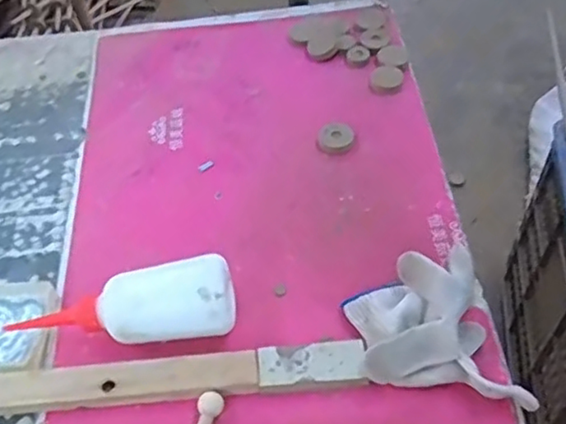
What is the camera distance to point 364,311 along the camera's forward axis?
492 mm

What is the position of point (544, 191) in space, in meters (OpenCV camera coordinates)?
(0.427, -0.033, 1.024)

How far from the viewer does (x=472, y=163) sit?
4.615 feet

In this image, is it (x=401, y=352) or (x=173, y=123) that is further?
(x=173, y=123)

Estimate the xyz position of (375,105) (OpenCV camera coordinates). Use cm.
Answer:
(9.6, -11.0, 64.9)

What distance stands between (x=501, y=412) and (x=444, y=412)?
0.04 m

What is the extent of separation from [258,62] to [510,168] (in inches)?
35.53

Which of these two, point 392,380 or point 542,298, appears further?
point 542,298

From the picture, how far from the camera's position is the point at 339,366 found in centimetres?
47.1

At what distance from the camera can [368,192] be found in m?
0.59

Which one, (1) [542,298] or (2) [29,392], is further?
(1) [542,298]

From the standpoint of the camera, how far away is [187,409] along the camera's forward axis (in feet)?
1.56

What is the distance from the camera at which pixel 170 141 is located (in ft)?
2.11

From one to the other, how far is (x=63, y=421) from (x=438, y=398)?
0.920ft

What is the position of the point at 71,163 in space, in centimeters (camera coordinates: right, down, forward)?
(-21.2, -4.8, 63.2)

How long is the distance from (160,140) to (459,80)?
40.63 inches

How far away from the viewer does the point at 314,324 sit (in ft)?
1.67

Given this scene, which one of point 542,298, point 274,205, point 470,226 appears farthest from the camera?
point 470,226

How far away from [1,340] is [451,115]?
3.760 feet

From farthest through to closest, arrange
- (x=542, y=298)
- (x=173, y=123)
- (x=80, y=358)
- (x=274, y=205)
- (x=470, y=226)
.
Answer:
(x=470, y=226)
(x=542, y=298)
(x=173, y=123)
(x=274, y=205)
(x=80, y=358)

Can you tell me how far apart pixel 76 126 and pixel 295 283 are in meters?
0.30

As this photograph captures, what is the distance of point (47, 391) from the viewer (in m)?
0.47

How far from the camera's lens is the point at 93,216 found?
0.59 metres
